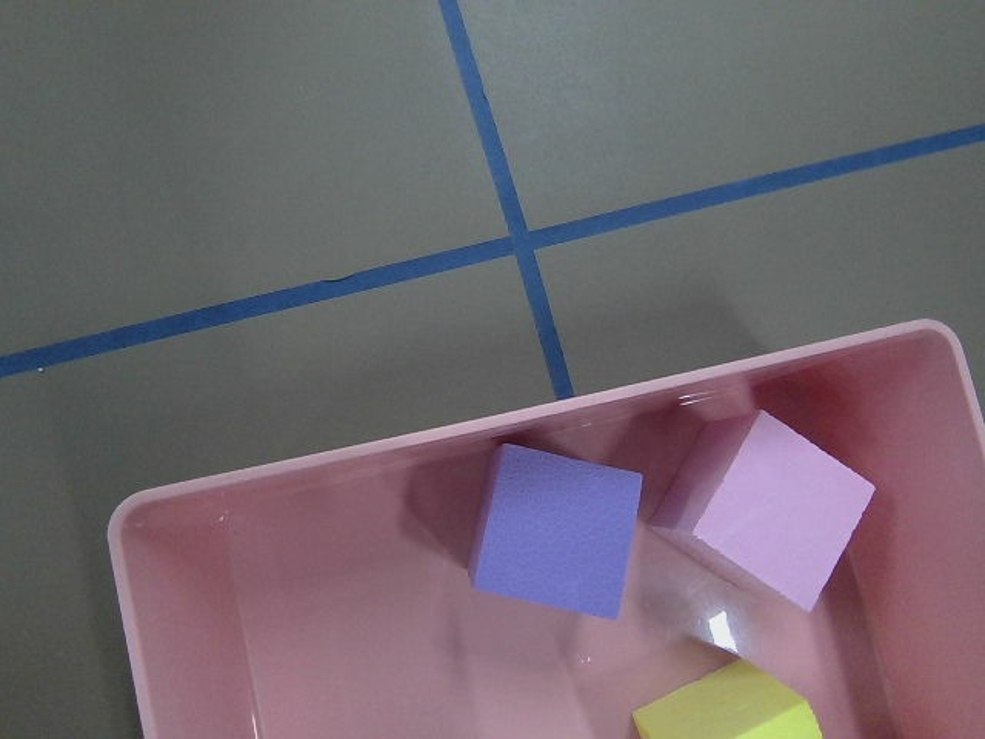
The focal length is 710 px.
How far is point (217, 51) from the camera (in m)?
0.372
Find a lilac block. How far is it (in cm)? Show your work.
Location: (559, 514)
Endpoints: (484, 514), (630, 547)
Span in pixels = sqrt((630 - 484)^2 + (547 - 514)^2) = 150 px
Actual span ≈ 6.3 cm
Distance = focal length * actual span / span in pixels = 710 * 6.3 / 150 = 29.8 cm
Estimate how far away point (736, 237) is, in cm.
38.9
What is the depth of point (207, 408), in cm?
35.1
